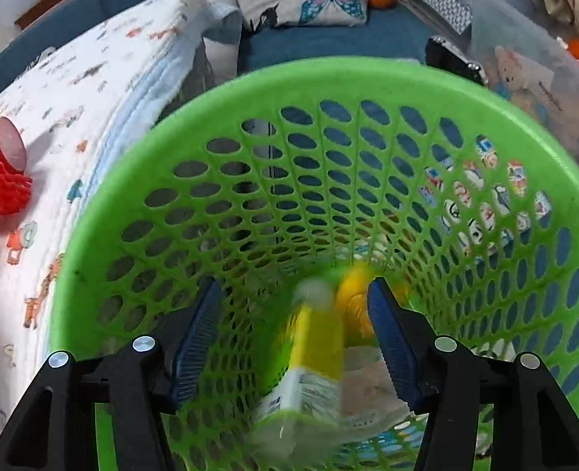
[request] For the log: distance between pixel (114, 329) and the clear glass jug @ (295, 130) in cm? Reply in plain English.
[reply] I can't find the clear glass jug in this picture.
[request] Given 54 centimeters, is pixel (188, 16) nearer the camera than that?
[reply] yes
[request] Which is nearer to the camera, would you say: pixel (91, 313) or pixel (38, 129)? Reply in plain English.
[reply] Pretty sure it's pixel (91, 313).
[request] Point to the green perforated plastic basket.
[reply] (102, 233)
